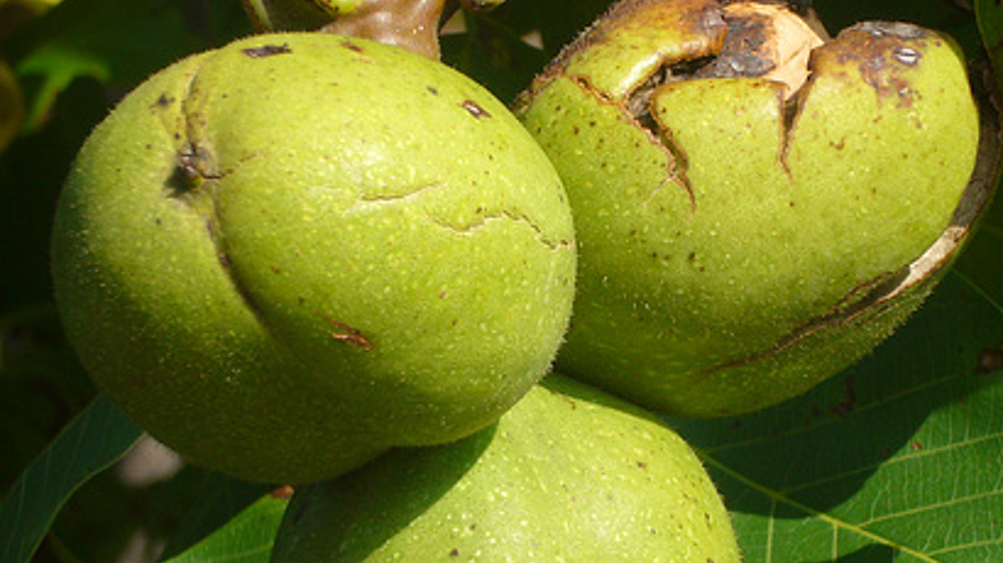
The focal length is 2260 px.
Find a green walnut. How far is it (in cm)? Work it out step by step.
Position in the image: (311, 258)
Endpoints: (52, 258), (571, 258)
Span in pixels = 571 - 52 = 519 px
Physical span ≈ 4.7 cm
Distance = focal length * physical span / span in pixels = 2260 * 4.7 / 519 = 20.5 cm
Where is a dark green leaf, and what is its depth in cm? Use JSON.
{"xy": [918, 534], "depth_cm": 25.7}
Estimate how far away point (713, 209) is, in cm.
22.2
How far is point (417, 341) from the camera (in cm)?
20.5
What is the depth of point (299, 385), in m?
0.208
